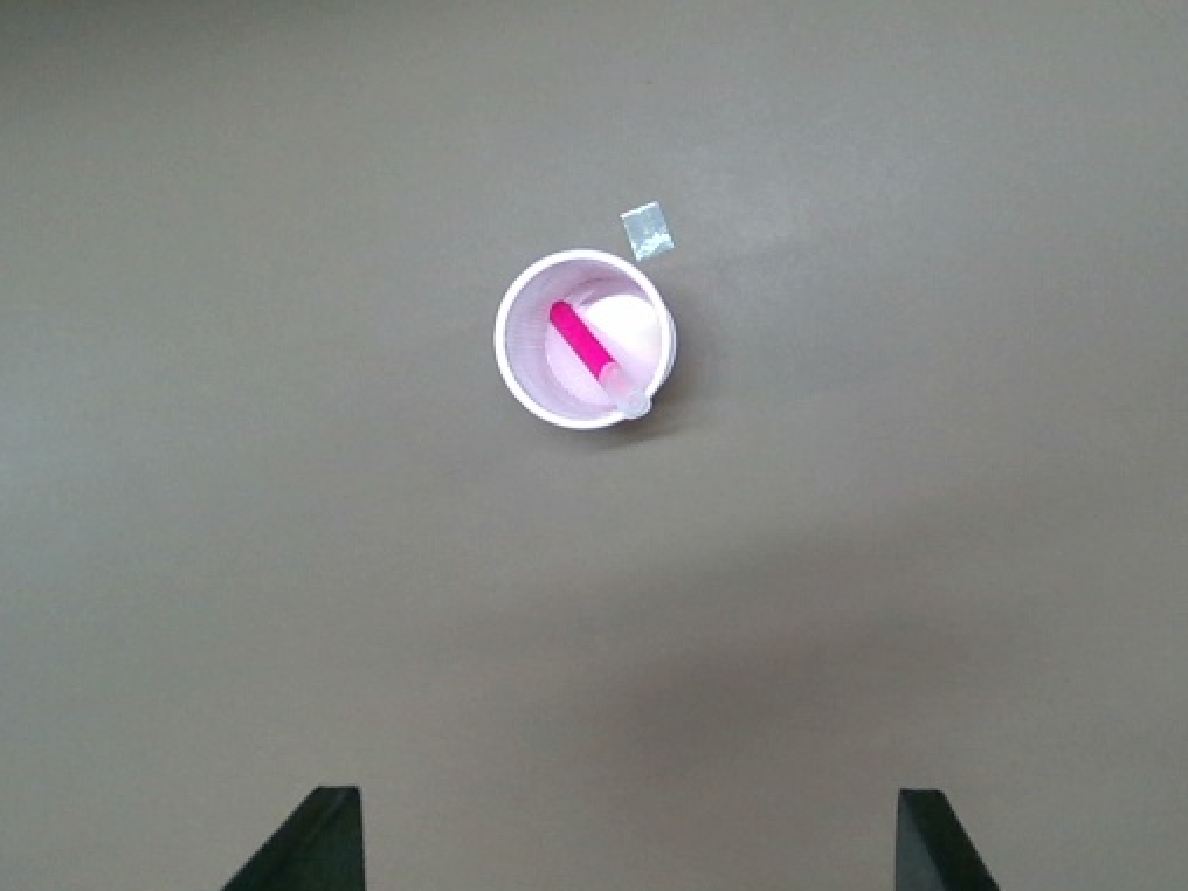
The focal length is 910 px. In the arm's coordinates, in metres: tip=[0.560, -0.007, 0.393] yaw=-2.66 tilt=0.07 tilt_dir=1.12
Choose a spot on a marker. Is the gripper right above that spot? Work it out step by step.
Marker: pixel (588, 349)
Spot straight below the gripper: (712, 483)
Gap right in the image ≈ -0.067 m
Gap up in the image ≈ 0.084 m
Image right, in the arm's axes = (cos(yaw), sin(yaw)) = (cos(-2.66), sin(-2.66)) = (-0.886, -0.463)
Image up, in the arm's axes = (-sin(yaw), cos(yaw)) = (0.463, -0.886)
Move = gap right × image right + gap up × image up = -0.067 × (-0.886, -0.463) + 0.084 × (0.463, -0.886) = (0.098, -0.043) m
New position = tip + move = (0.560, -0.007) + (0.098, -0.043) = (0.658, -0.050) m
Length of the move = √(0.098² + (-0.043)²) = 0.107 m
Lined up (within 0.02 m)? 0.107 ≥ 0.02, so no
